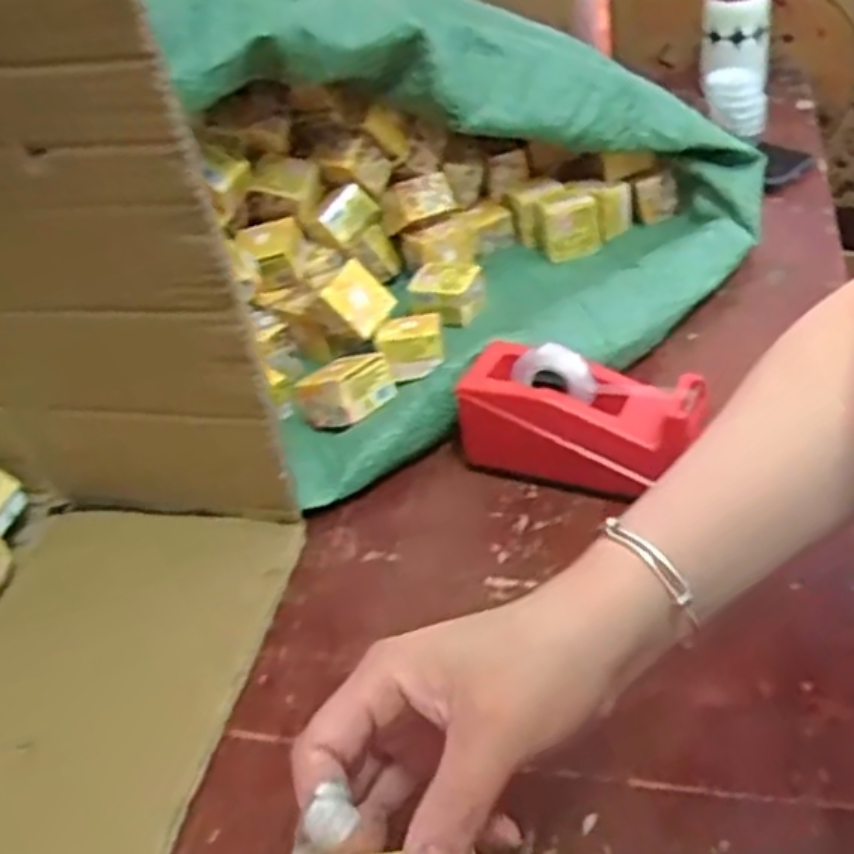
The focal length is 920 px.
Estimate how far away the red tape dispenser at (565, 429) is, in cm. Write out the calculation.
Endpoints: (455, 387), (696, 438)
Physical size ≈ 15.0 cm
Size in pixels = √((696 − 455)² + (438 − 387)²) = 246 px
Distance = focal length × physical size ÷ size in pixels = 920 × 15.0 ÷ 246 = 56.1 cm
